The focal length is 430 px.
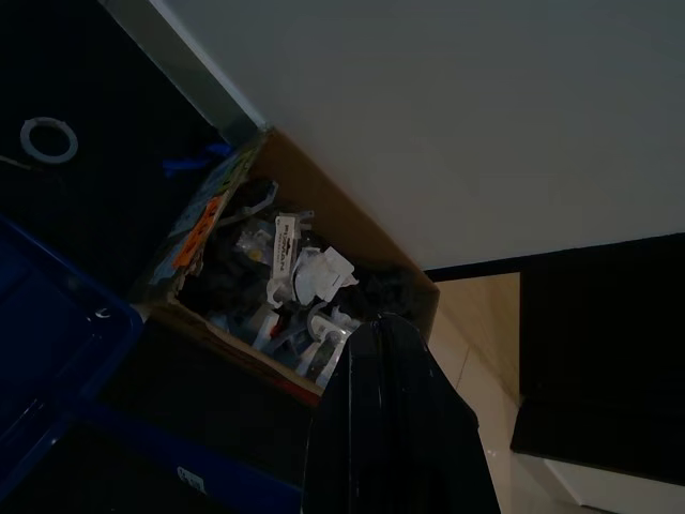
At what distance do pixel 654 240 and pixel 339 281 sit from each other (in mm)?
410

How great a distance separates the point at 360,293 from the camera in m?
0.716

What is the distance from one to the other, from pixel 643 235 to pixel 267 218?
1.564ft

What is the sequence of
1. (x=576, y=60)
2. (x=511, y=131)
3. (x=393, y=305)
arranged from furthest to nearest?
(x=393, y=305) → (x=511, y=131) → (x=576, y=60)

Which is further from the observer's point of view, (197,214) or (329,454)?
(197,214)

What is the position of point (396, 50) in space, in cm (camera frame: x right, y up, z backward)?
(6.2, 21.4, -46.6)

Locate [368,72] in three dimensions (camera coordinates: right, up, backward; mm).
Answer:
(34, 204, -498)

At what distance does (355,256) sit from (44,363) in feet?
1.476

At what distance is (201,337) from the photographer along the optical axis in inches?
21.90

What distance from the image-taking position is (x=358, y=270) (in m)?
0.741

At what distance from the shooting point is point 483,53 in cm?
43.3

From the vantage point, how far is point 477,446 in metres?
0.069

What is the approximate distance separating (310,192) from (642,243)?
1.427 feet

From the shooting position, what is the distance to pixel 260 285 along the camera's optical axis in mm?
571

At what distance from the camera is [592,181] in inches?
19.41

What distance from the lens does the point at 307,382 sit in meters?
0.570

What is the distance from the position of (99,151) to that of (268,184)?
0.710ft

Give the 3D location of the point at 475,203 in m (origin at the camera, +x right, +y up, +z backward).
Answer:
(0.183, 0.063, -0.583)

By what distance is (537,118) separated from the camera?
0.462 meters

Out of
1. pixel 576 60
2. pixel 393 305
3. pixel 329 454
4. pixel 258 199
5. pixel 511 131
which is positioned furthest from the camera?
pixel 393 305

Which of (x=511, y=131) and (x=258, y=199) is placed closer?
(x=511, y=131)

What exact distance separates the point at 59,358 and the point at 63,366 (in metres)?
0.011
